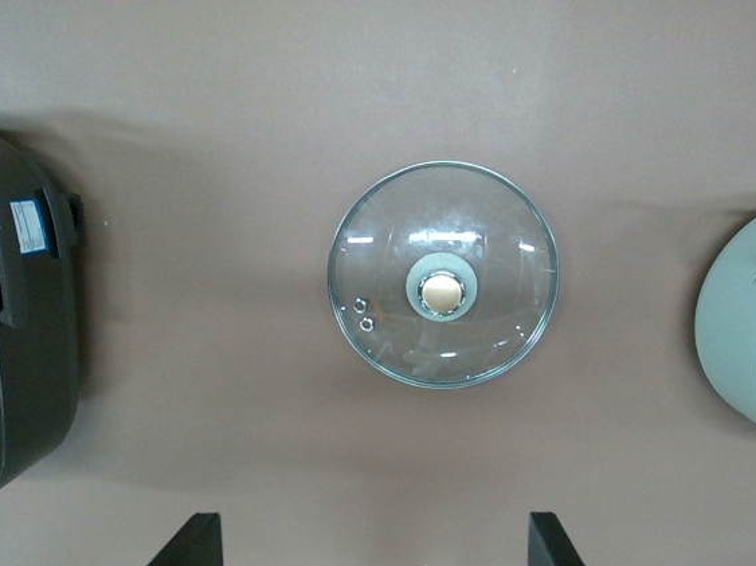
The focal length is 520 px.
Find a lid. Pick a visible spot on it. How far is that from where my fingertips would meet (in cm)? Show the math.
Where the fingertips would meet: pixel (377, 524), depth ≈ 16.4 cm
Lid: pixel (445, 287), depth ≈ 49.1 cm
Ahead = object depth − fingertip depth = 49.1 − 16.4 = 32.7 cm
Right of the fingertips ≈ 4.4 cm
Down from the fingertips ≈ -10.0 cm
Distance = √(ahead² + right² + down²) = √(32.7² + 4.4² + (-10.0)²) = 34.5 cm
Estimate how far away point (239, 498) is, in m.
0.631
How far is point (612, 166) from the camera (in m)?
0.508
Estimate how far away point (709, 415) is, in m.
0.578
